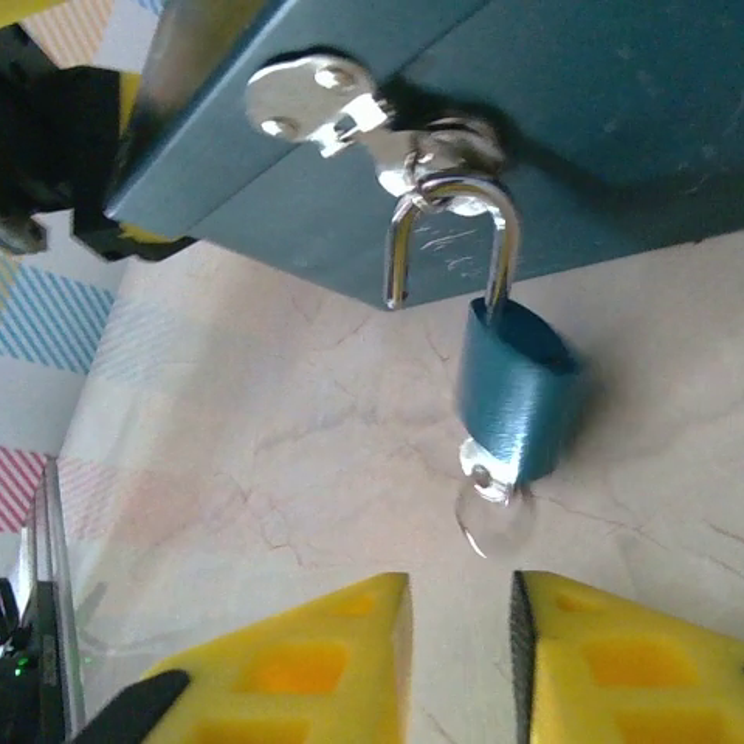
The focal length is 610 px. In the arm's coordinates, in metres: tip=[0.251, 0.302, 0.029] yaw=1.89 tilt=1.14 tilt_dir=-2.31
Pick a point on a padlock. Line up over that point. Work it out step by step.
Padlock: pixel (518, 394)
Where the gripper would land: (556, 611)
Gap right in the picture ≈ 0.013 m (measured in the arm's xy plane; from this camera angle, the point appears left of the landing spot)
Gap up in the picture ≈ 0.030 m
Picture right, in the arm's axes = (cos(yaw), sin(yaw)) = (cos(1.89), sin(1.89)) = (-0.314, 0.949)
Picture up, in the arm's axes = (-sin(yaw), cos(yaw)) = (-0.949, -0.314)
Move = gap right × picture right + gap up × picture up = 0.013 × (-0.314, 0.949) + 0.030 × (-0.949, -0.314) = (-0.033, 0.003) m
New position = tip + move = (0.251, 0.302) + (-0.033, 0.003) = (0.218, 0.305) m
Length of the move = √((-0.033)² + 0.003²) = 0.033 m
Lined up already (within 0.02 m)? 0.033 ≥ 0.02, so no
